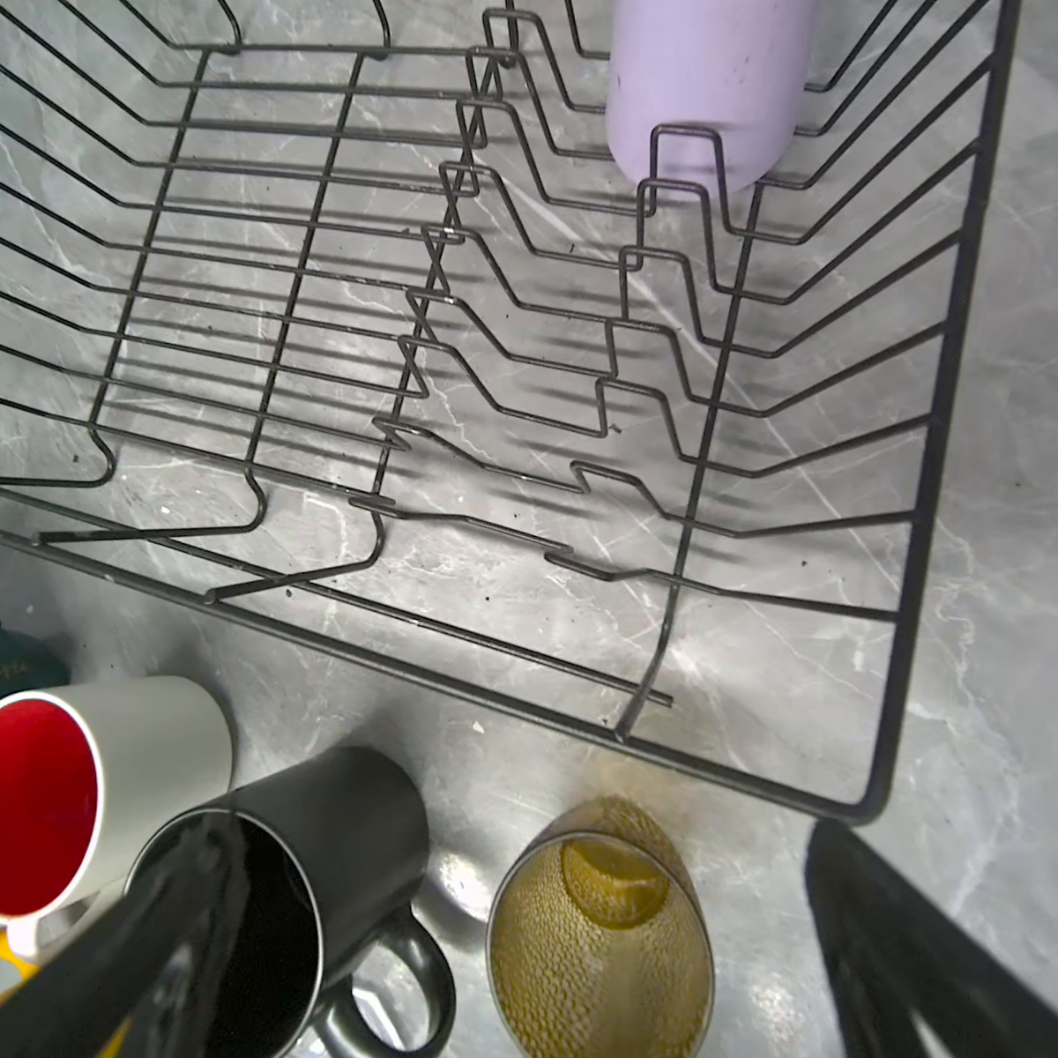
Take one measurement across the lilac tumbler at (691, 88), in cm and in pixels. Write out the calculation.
Physical size ≈ 7.4 cm
Edges: (610, 81), (801, 98)
Apparent size = √((801 - 610)² + (98 - 81)²) = 192 px
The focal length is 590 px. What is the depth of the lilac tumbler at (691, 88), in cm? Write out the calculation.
Depth = focal length × physical size / apparent size = 590 × 7.4 / 192 = 22.7 cm
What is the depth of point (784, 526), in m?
0.268
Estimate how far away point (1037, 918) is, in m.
0.229
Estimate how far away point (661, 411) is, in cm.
28.8
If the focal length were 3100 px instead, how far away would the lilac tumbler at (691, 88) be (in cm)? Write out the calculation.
Depth = focal length × physical size / apparent size = 3100 × 7.4 / 192 = 119.5 cm
